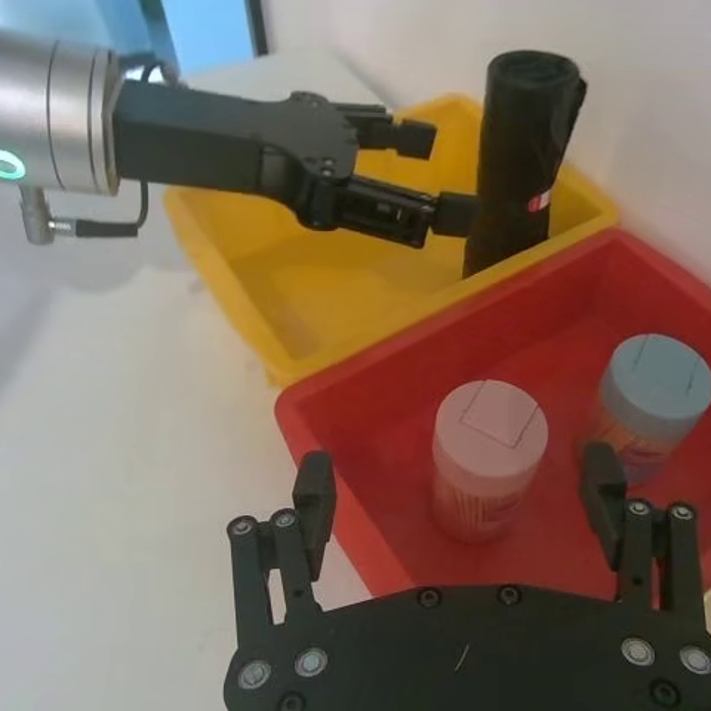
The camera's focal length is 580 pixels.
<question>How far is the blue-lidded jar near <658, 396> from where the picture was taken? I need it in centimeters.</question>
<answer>26.8 cm</answer>
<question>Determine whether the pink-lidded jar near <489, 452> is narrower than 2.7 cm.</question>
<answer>no</answer>
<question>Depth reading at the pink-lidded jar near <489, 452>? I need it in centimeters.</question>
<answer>24.6 cm</answer>
